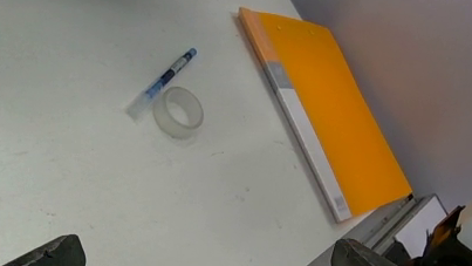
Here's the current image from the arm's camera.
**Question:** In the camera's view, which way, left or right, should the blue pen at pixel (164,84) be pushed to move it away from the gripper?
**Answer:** Left.

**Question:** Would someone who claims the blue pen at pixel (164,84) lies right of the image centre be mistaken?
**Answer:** Yes.

